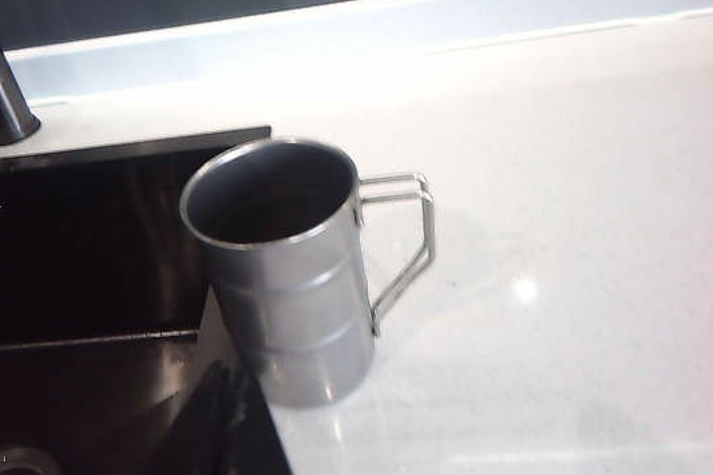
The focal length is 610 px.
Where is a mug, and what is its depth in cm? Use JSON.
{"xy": [285, 268], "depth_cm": 23.1}
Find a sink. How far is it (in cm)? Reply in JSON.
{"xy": [18, 234], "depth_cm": 53.1}
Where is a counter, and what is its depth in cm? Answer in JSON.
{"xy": [554, 234], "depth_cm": 34.9}
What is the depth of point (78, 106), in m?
0.601
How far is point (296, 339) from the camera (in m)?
0.255
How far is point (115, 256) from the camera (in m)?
0.542
